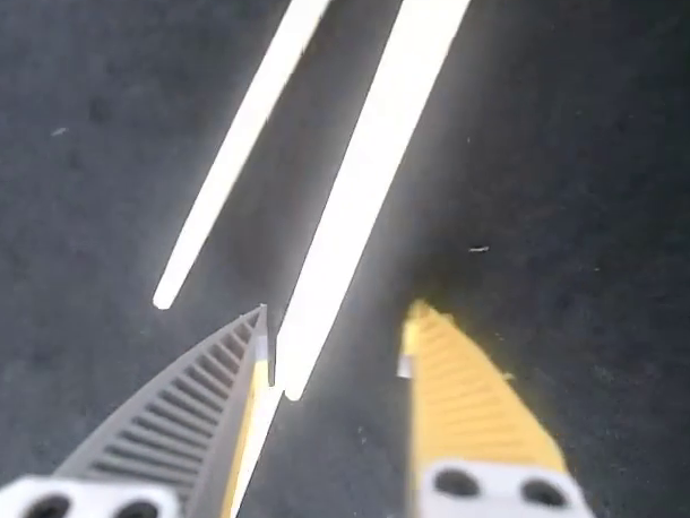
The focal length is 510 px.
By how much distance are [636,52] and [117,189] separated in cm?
12.0

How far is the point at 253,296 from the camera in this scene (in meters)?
0.132

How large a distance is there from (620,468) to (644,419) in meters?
0.017

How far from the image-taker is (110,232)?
5.06 inches

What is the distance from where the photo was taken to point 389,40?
4.28 inches

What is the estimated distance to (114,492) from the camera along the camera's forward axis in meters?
0.070

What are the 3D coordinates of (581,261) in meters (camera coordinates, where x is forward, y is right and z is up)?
(0.124, 0.056, -0.001)

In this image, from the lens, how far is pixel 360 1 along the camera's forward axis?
0.349 feet

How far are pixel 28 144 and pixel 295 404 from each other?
9.5 cm

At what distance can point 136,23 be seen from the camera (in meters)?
0.112

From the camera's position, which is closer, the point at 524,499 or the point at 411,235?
the point at 524,499

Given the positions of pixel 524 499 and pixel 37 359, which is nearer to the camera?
pixel 524 499

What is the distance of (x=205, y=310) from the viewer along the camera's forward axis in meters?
0.135

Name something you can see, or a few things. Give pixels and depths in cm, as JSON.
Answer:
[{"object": "loose chopsticks", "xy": [373, 175], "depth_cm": 11.9}]

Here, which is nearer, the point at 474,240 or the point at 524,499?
the point at 524,499

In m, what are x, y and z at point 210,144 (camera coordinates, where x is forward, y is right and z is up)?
(0.119, -0.031, 0.027)

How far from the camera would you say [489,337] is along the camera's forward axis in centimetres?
13.2

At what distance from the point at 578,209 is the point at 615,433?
0.063m
